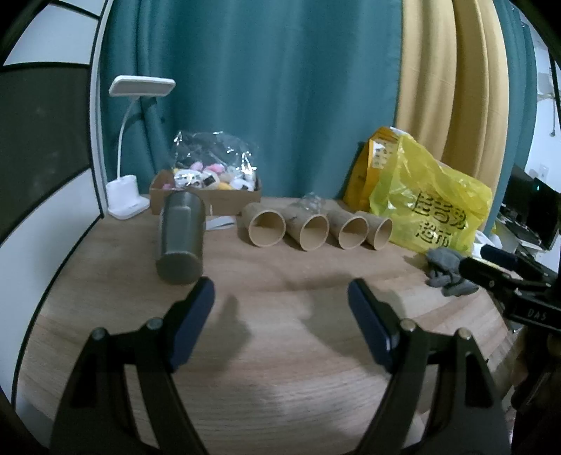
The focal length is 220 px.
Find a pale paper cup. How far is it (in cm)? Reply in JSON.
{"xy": [265, 225], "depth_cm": 41.4}
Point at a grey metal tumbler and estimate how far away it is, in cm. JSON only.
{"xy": [182, 215], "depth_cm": 30.5}
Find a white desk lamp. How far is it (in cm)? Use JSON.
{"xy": [125, 201], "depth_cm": 41.5}
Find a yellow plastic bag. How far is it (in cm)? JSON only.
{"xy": [435, 206], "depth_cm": 42.3}
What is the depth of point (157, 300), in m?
0.252
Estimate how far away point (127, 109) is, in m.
0.323
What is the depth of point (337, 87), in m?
0.451
